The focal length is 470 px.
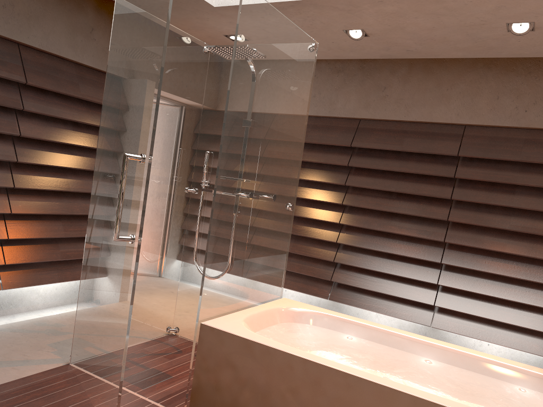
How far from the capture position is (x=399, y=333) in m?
2.69

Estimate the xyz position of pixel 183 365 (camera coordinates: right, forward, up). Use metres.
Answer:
(-0.57, 3.04, -1.05)

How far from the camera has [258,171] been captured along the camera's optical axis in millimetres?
2669

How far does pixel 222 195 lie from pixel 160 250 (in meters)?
1.17

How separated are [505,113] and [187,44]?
266 centimetres

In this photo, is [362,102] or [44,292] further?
[362,102]

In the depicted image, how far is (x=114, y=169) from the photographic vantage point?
8.03 feet

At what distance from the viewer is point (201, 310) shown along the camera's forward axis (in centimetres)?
239

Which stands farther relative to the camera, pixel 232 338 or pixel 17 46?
pixel 17 46

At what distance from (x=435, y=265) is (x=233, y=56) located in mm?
2811

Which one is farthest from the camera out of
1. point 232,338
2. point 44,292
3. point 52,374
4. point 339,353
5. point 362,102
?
point 362,102

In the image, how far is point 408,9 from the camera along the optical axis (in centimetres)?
308

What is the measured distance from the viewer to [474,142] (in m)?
4.07

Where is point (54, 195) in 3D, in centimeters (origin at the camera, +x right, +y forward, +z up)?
(-175, 378, 6)

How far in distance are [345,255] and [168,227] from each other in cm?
191

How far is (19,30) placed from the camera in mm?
3361

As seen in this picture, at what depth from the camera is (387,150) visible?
14.7 ft

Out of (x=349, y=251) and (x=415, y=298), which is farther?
(x=349, y=251)

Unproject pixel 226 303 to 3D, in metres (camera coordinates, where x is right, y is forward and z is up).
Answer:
(-0.25, 2.58, -0.55)

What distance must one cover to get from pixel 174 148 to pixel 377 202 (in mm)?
2043

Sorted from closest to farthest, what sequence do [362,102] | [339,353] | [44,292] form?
[339,353], [44,292], [362,102]

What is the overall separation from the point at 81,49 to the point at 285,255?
2390 millimetres

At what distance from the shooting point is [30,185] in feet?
11.6
